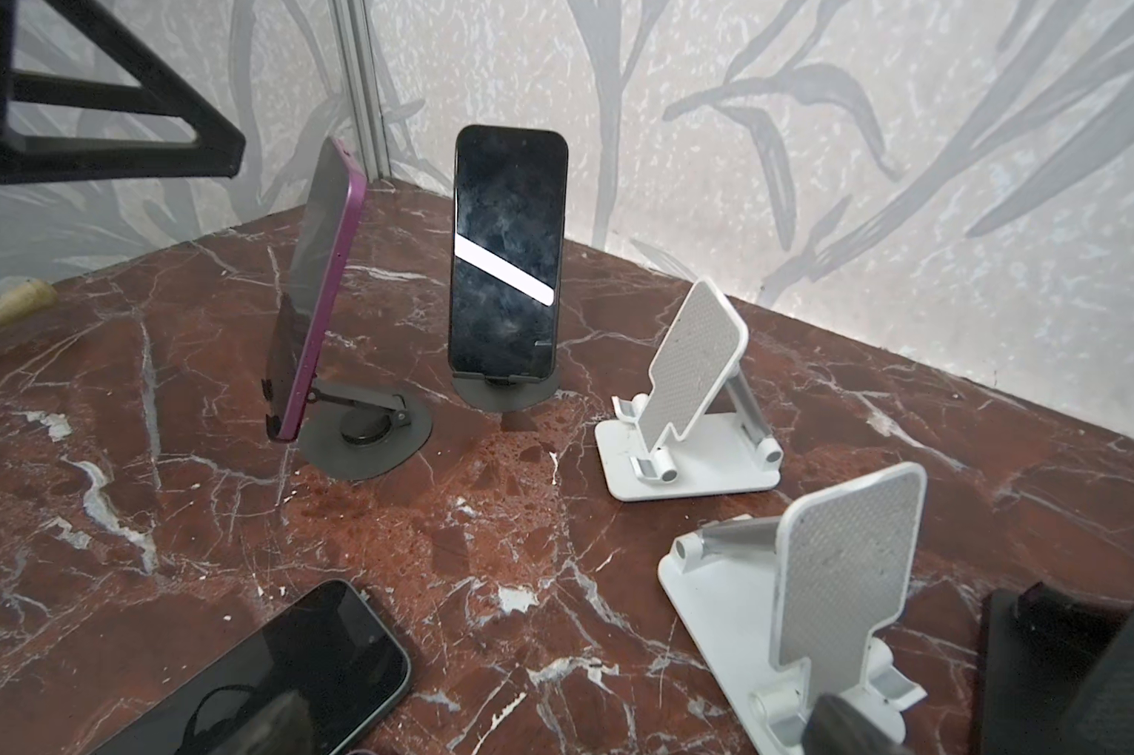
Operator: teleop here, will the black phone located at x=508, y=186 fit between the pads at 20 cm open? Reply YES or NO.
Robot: YES.
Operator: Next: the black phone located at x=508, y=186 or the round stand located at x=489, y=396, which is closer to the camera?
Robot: The black phone.
